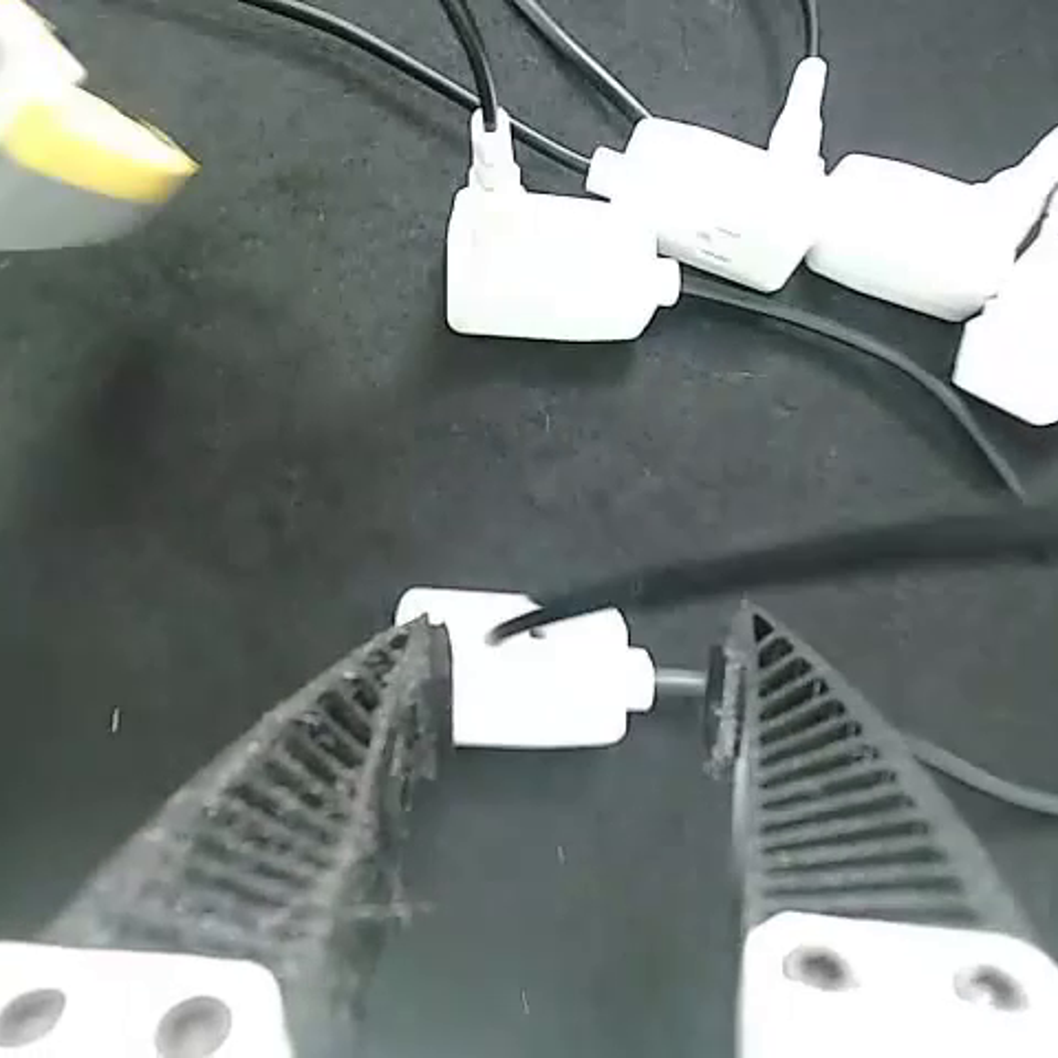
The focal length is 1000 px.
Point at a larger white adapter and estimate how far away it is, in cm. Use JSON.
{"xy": [728, 203], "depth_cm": 24.0}
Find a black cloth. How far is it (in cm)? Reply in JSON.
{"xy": [250, 435], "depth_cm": 22.6}
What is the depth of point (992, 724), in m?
0.244
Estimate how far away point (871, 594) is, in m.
0.247
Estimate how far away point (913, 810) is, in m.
0.095
